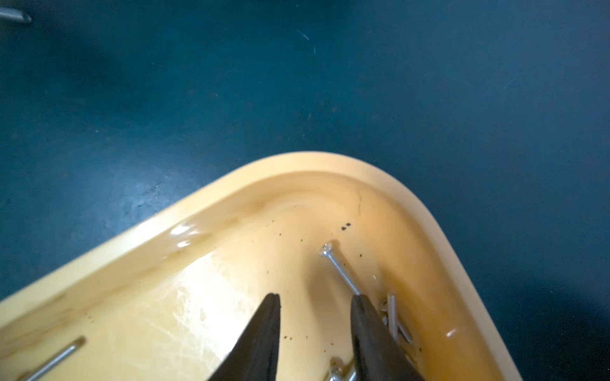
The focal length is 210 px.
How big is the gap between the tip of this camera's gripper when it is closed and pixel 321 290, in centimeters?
3.8

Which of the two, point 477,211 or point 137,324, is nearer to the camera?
point 137,324

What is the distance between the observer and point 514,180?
0.500ft

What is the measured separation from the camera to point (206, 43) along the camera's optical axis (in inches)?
5.37

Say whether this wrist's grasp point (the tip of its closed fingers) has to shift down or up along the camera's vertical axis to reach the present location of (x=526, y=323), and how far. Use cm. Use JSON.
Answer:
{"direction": "down", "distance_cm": 3.6}

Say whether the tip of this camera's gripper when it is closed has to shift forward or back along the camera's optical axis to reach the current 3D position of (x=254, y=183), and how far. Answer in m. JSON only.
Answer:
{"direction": "back", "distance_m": 0.024}

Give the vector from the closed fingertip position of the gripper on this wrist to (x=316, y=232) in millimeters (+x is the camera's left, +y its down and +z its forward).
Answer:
(-4, -24, 38)

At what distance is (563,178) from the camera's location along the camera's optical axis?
0.514 feet

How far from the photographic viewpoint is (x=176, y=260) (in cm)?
12.1

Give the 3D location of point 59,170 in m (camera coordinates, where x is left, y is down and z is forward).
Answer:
(0.144, -0.009, 0.123)

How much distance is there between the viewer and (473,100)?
15.3cm

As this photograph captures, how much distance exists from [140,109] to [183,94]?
0.026 metres

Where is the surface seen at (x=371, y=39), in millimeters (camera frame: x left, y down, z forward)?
(-43, -95, 149)

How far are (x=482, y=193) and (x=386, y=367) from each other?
0.463 feet

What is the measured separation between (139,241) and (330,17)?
0.162 meters

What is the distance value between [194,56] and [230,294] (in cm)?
13.9

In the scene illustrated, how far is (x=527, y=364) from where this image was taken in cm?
14.3

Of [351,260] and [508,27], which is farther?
[508,27]

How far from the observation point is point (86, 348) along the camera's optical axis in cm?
11.7

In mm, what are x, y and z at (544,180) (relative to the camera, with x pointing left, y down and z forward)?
(-170, -4, 155)

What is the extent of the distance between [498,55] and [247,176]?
20.4 centimetres

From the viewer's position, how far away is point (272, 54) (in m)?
0.140

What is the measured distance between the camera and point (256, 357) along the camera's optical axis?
0.061 metres

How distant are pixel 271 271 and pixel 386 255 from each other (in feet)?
0.235
